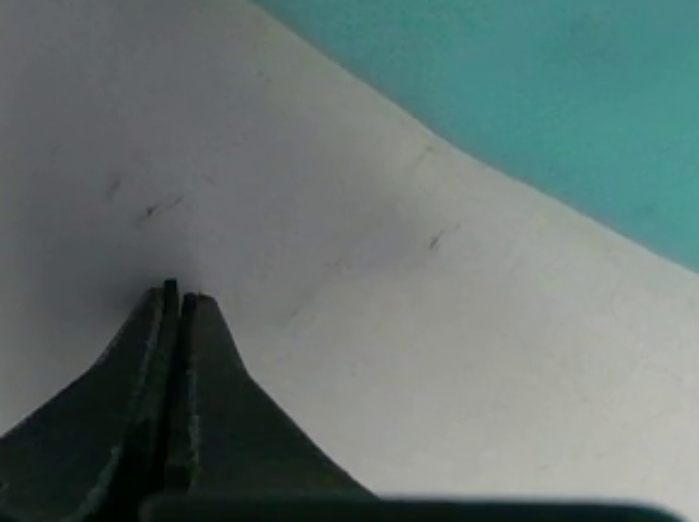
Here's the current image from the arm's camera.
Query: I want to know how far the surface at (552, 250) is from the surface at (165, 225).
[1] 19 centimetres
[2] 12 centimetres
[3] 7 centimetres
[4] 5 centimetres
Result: 3
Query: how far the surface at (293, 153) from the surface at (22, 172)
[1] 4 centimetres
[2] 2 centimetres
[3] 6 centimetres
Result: 1
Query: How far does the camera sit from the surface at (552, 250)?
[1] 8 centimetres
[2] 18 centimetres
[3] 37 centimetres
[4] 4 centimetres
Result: 2
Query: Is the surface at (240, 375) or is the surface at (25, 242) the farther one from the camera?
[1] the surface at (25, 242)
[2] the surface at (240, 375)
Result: 1
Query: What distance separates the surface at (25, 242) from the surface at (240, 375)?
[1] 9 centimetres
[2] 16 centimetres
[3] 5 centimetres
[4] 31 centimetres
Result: 3
